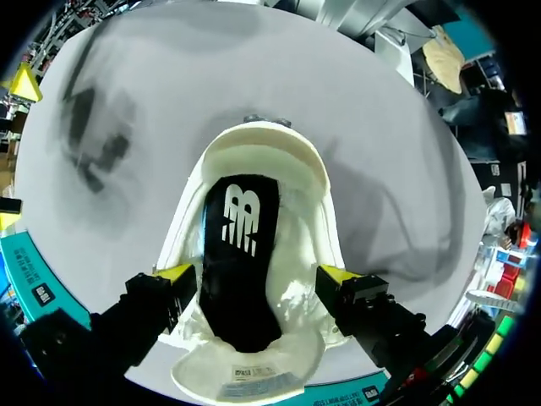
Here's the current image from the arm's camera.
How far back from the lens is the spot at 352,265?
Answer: 19.1 cm.
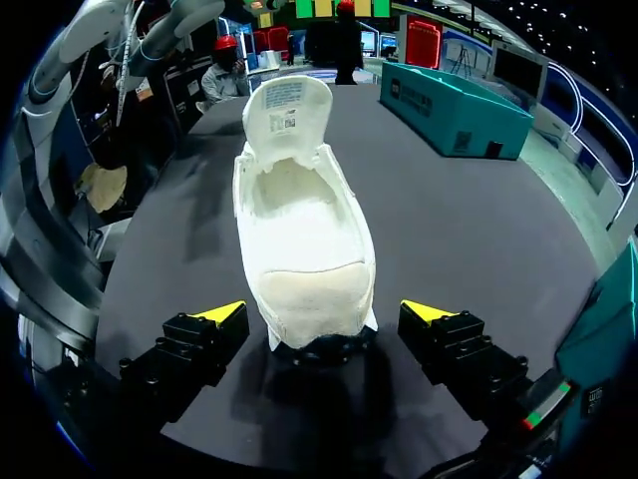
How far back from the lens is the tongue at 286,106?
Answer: 14.5 cm.
